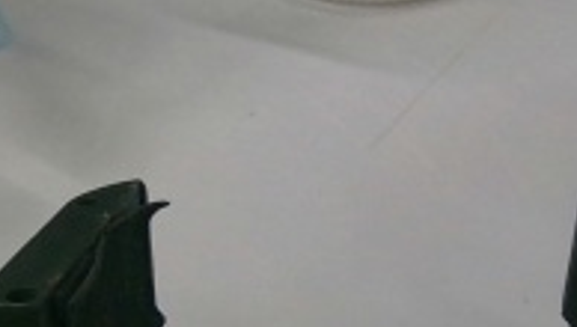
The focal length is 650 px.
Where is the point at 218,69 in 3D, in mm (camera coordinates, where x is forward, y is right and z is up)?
(303, -32, 43)

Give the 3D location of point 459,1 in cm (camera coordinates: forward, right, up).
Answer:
(31.7, 8.3, 7.8)

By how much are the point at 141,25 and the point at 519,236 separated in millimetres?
237

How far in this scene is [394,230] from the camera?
0.677 ft

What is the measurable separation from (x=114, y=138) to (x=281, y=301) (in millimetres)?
120

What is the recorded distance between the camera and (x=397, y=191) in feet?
0.723

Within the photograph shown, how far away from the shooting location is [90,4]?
38.4 cm

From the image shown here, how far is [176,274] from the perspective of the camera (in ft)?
0.680

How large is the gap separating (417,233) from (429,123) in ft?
0.192

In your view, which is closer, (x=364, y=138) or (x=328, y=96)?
(x=364, y=138)

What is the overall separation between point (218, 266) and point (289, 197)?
0.037m

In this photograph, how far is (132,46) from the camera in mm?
336

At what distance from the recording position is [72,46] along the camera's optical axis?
13.65 inches

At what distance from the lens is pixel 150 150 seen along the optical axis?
26.3cm

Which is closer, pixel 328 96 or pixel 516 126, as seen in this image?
pixel 516 126

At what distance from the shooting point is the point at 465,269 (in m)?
0.189

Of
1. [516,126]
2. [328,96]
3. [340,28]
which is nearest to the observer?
[516,126]

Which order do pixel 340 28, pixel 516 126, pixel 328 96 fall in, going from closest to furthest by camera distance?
1. pixel 516 126
2. pixel 328 96
3. pixel 340 28

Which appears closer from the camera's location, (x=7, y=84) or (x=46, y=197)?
(x=46, y=197)

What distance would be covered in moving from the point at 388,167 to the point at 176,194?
77mm

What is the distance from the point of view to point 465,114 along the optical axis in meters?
0.247

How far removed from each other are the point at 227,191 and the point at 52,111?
0.111m

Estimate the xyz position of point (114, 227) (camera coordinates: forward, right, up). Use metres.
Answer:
(0.087, -0.023, -0.009)
